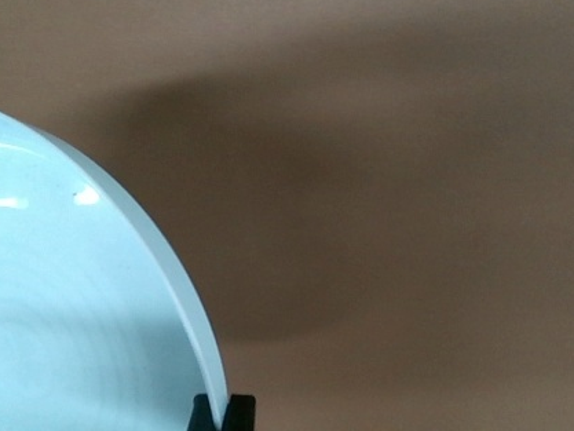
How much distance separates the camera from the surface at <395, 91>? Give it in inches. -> 13.1 in
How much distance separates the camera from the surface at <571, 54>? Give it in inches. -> 12.6 in
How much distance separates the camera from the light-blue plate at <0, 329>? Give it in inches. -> 7.1 in
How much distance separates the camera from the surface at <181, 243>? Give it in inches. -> 15.1 in
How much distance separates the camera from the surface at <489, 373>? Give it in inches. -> 16.0 in
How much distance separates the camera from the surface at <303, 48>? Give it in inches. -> 12.9 in
